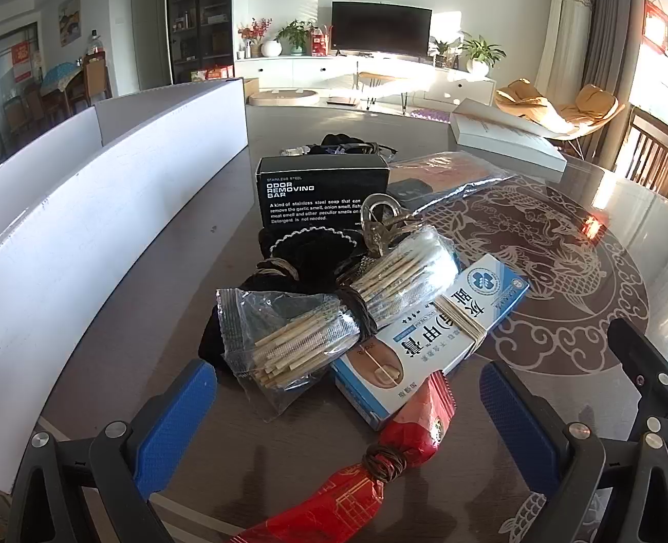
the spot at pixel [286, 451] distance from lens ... 13.8 cm
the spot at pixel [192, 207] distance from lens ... 29.3 cm
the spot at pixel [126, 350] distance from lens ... 17.3 cm
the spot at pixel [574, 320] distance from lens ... 19.6 cm
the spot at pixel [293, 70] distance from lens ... 245.8 cm
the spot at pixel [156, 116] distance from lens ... 23.0 cm
